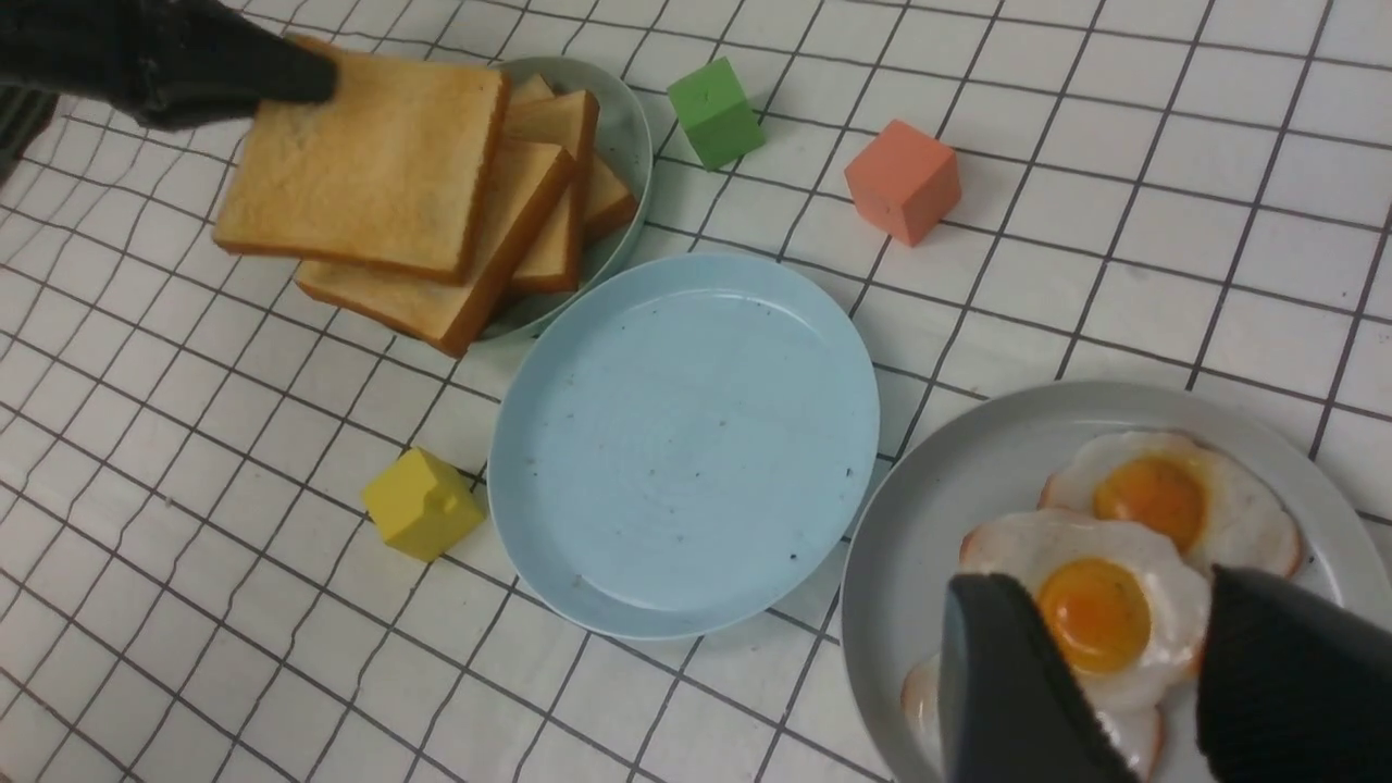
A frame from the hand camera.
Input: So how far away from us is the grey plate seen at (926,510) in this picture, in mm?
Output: About 407 mm
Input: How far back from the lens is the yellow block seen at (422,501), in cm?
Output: About 45.5 cm
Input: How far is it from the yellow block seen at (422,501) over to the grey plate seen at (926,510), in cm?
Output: About 22.7 cm
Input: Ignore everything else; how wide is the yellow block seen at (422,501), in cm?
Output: About 5.1 cm
